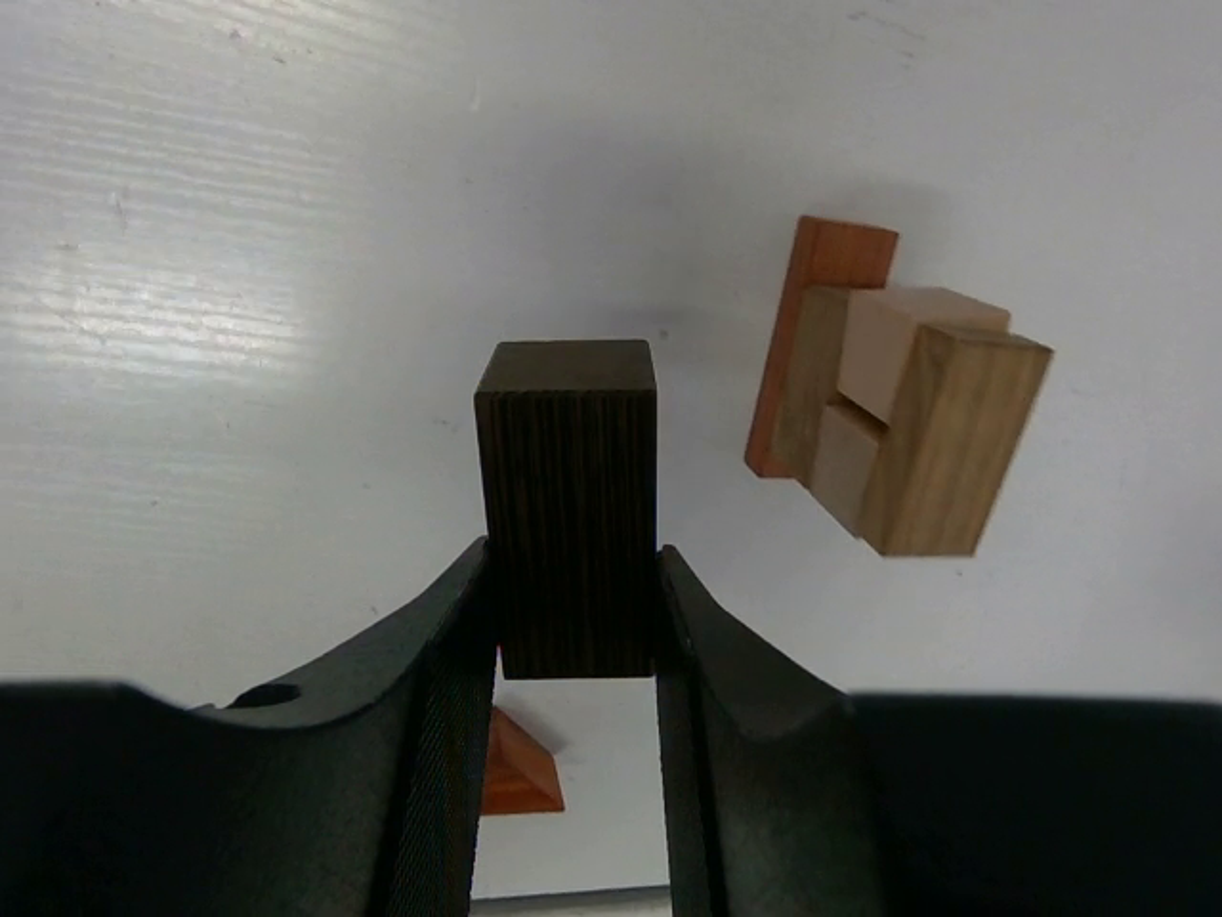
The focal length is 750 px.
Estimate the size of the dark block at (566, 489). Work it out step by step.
True span ≈ 6.4 cm
Opposite edges: (565, 343), (568, 677)
Apparent span = √((568 − 565)² + (677 − 343)²) = 334 px
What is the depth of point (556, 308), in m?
0.237
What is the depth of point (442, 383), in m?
0.239
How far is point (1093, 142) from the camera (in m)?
0.254
